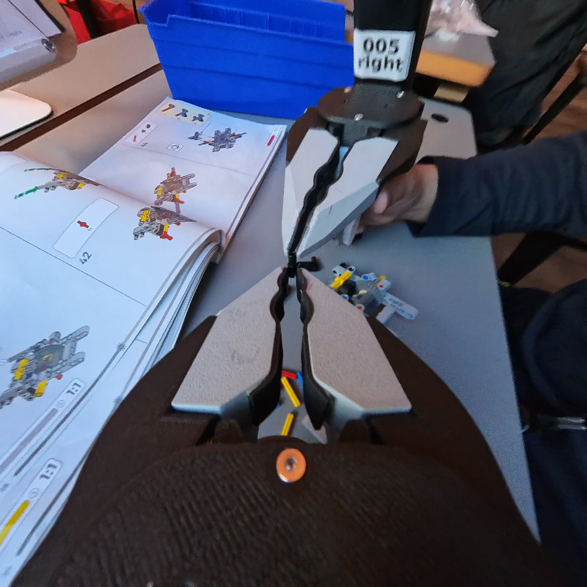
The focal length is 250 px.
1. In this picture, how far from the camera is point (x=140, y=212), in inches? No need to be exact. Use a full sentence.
From the viewpoint of this photo, point (x=140, y=212) is 8 inches away.
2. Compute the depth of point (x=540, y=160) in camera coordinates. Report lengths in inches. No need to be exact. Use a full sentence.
The depth of point (x=540, y=160) is 10 inches.
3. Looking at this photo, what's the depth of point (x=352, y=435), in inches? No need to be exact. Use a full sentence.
Relative to the camera, point (x=352, y=435) sits at a depth of 2 inches.
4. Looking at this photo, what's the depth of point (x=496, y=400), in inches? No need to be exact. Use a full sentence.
In this image, the depth of point (x=496, y=400) is roughly 8 inches.
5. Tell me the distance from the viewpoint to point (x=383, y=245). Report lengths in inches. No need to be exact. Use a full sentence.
Point (x=383, y=245) lies at roughly 11 inches from the camera.
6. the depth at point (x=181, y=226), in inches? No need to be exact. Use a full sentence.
Point (x=181, y=226) is at a depth of 8 inches.
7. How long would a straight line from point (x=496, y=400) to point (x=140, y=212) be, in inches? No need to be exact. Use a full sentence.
As the crow flies, point (x=496, y=400) to point (x=140, y=212) is 13 inches.
